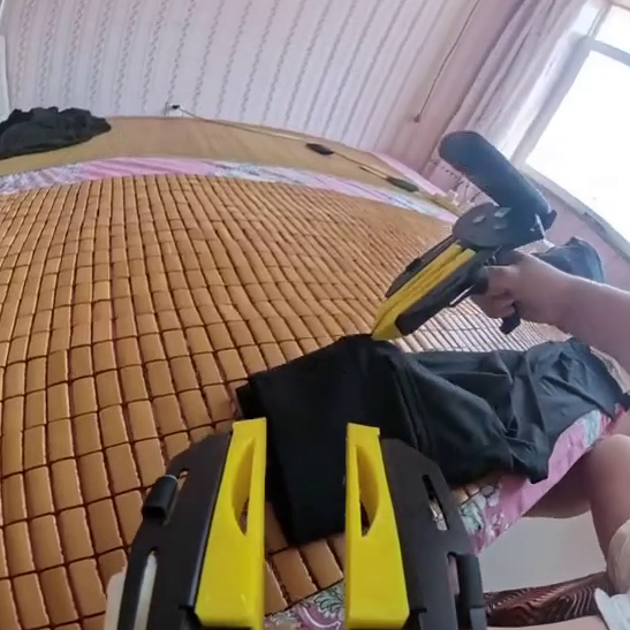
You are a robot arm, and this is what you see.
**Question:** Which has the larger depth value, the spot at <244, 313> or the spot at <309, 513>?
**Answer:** The spot at <244, 313>.

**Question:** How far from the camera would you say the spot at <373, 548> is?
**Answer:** Around 6.1 cm.

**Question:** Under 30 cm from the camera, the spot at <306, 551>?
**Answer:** Yes.

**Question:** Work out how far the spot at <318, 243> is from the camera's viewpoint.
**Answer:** Around 61.4 cm.

